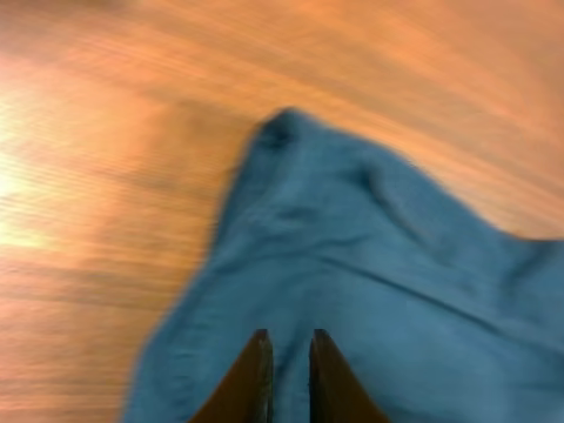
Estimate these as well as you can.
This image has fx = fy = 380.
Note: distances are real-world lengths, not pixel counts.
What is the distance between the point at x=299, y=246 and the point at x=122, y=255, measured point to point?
10.6 cm.

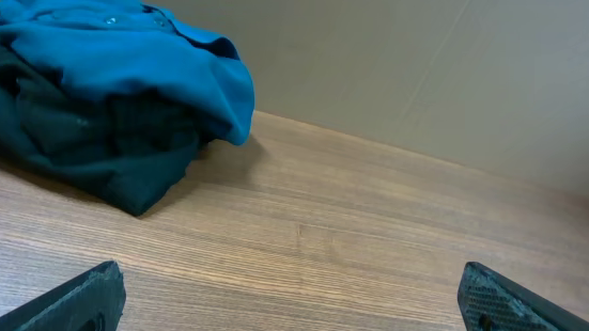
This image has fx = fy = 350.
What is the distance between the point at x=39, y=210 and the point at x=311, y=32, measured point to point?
42.8 cm.

